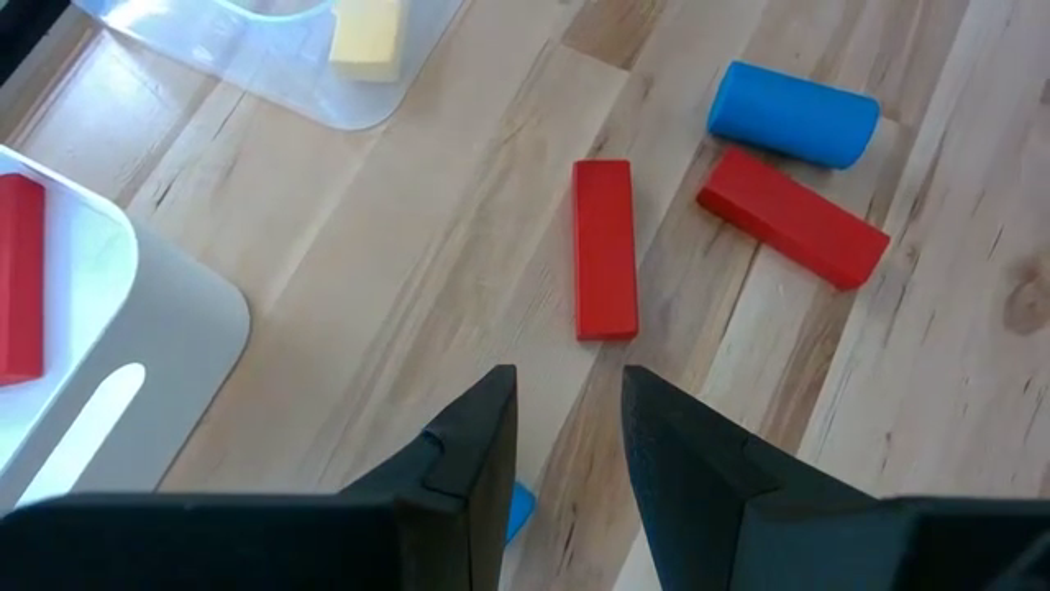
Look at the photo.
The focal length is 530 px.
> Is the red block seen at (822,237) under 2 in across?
yes
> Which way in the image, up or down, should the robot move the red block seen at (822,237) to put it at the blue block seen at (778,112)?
up
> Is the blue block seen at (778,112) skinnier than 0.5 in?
no
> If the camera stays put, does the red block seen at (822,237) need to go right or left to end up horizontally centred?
left
